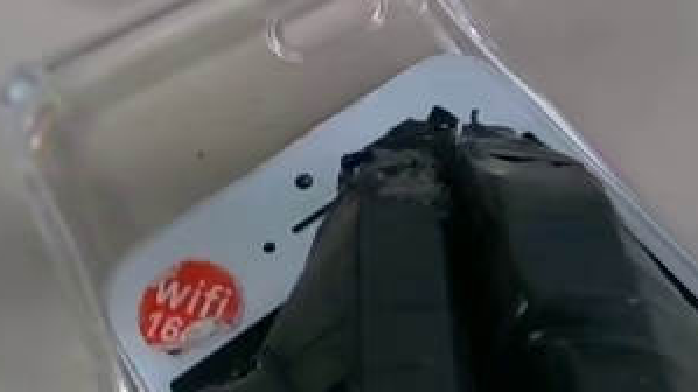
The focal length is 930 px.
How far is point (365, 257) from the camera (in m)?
0.07
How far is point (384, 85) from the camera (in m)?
0.11
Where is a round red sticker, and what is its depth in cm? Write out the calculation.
Pixel: (197, 302)
Opposite edges: (138, 325), (238, 280)
Span in the image = √((238 - 138)² + (325 - 280)²) = 110 px
Real span ≈ 1.2 cm
Distance = focal length · real span / span in the image = 930 · 1.2 / 110 = 10.1 cm
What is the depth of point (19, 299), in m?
0.11
